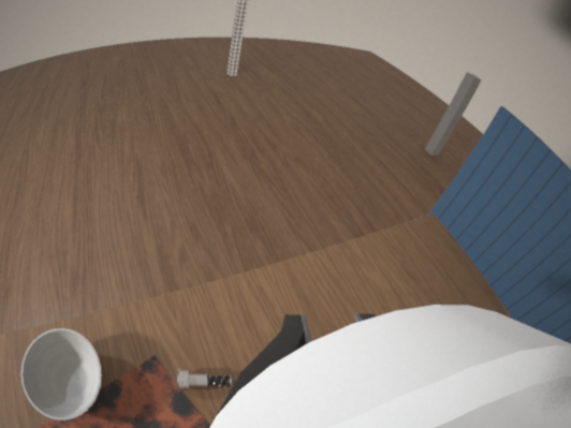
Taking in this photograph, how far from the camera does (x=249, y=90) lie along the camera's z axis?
105.54 inches

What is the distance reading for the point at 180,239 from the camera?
55.56 inches

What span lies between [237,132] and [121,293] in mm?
1415

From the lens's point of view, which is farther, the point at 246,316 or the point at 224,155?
the point at 224,155

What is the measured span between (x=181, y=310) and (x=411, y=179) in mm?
2187

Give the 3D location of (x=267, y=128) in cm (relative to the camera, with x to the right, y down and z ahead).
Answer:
(-13.6, -66.4, 226.3)

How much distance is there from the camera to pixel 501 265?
57.3 cm

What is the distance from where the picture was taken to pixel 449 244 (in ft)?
2.202

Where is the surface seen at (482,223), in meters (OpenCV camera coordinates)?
(0.467, 0.018, 0.610)

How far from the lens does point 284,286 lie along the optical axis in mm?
501

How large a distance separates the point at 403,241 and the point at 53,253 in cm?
151.2

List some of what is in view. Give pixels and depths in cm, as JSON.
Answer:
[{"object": "bowl", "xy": [61, 373], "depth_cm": 30.4}, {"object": "bolt", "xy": [201, 380], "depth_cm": 34.3}]

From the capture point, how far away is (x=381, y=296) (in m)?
0.527

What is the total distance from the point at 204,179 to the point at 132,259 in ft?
2.160

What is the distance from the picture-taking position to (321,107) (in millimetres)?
2730

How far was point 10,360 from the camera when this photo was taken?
28.4cm

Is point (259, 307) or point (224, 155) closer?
point (259, 307)
